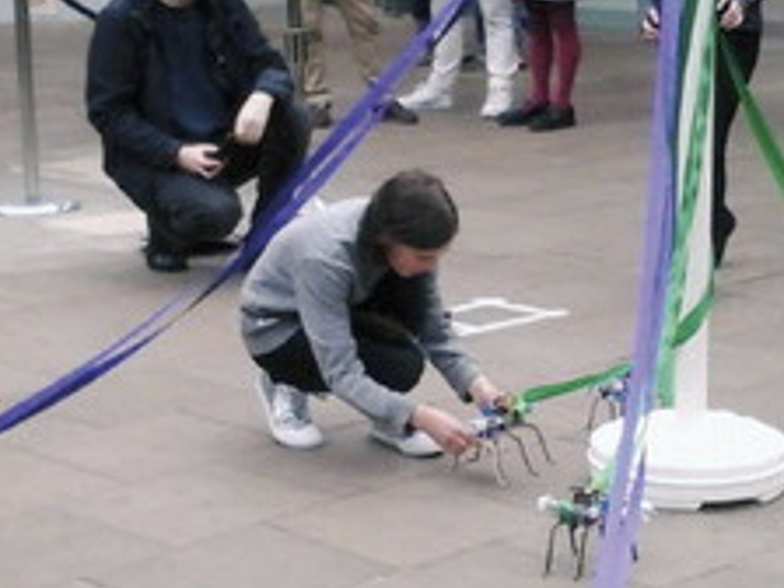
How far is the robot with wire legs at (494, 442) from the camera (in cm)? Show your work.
Edges: (456, 459), (554, 460)
True size ≈ 22.5 cm
Size in pixels = sqrt((554 - 456)^2 + (460 - 459)^2) = 98 px
Focal length ≈ 2010 px
Distance from the camera = focal length * true size / size in pixels = 2010 * 22.5 / 98 = 461.5 cm
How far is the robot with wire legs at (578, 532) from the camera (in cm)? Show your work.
Edges: (578, 485), (578, 578)
True size ≈ 18.8 cm
Size in pixels = 578 - 485 = 93 px
Distance from the camera = focal length * true size / size in pixels = 2010 * 18.8 / 93 = 406.3 cm
